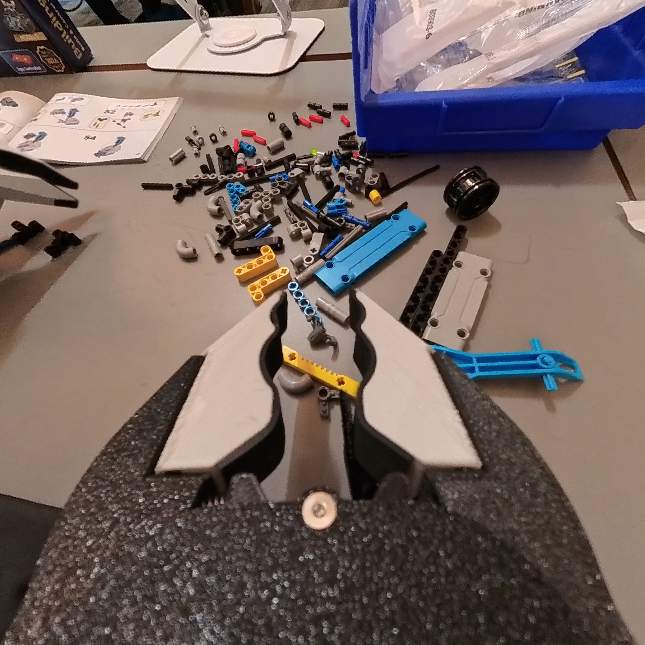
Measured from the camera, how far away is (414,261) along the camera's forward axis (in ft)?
0.676

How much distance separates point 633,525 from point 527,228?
177 mm

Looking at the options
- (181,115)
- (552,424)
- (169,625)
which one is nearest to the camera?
(169,625)

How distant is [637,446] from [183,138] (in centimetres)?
43.4

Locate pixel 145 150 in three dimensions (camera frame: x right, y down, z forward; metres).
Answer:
(-0.184, -0.179, 0.306)

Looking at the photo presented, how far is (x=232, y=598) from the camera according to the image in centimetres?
4.2

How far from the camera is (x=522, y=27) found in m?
0.207

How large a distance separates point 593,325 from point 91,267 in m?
0.352

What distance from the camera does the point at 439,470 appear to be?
6.2 cm

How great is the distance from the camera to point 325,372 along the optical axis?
6.48 inches

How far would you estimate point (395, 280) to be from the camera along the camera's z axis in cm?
20.0

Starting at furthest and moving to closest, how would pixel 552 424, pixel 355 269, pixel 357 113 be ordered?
1. pixel 357 113
2. pixel 355 269
3. pixel 552 424

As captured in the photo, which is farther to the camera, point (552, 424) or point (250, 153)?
point (250, 153)

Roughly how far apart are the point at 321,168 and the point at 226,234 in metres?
0.104

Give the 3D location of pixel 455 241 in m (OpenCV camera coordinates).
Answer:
(0.092, -0.056, 0.201)

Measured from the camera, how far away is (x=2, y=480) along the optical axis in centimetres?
16.0

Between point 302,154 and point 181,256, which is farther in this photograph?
point 302,154

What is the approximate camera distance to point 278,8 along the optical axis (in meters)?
0.376

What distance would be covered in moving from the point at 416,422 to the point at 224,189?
0.268 meters

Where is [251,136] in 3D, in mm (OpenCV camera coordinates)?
(-74, -193, 304)

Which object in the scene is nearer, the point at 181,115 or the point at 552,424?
the point at 552,424

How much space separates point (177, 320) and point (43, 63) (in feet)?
1.726

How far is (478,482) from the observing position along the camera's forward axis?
59 millimetres
